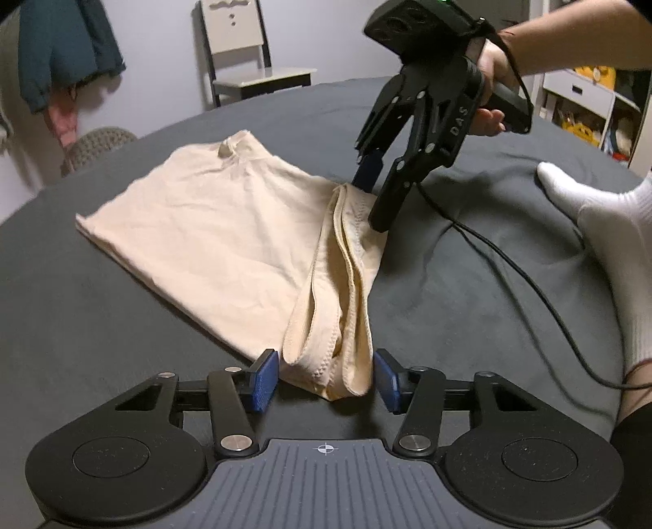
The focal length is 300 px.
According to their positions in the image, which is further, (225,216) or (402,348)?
(225,216)

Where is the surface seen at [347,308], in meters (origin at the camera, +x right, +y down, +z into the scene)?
(0.013, 0.012, 0.173)

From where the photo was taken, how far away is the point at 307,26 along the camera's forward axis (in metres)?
1.31

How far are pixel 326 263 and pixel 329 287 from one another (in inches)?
0.83

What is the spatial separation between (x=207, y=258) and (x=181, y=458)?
0.642ft

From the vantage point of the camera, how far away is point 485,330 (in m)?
0.18

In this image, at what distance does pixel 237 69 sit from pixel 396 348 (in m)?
1.73

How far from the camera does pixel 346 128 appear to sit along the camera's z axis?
0.41 m

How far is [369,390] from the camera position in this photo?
15.1 centimetres

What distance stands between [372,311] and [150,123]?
1647mm

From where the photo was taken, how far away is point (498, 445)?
0.05m

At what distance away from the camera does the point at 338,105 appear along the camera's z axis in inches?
20.08

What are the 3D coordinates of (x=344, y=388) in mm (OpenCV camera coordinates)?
(10, 51, 147)

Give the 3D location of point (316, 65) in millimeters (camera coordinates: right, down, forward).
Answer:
(-49, -1360, 1522)

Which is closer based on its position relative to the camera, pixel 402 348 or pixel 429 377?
pixel 429 377

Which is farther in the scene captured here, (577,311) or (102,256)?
(102,256)

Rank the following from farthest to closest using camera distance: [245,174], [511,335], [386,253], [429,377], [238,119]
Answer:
1. [238,119]
2. [245,174]
3. [386,253]
4. [511,335]
5. [429,377]

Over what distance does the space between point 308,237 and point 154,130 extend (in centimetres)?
156.8

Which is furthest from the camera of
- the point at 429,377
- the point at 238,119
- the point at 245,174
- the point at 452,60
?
the point at 238,119

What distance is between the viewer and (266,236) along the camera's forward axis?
0.24m

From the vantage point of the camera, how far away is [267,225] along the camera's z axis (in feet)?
0.81

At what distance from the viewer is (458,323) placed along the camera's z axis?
18.4 centimetres

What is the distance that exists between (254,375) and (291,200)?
0.20 metres
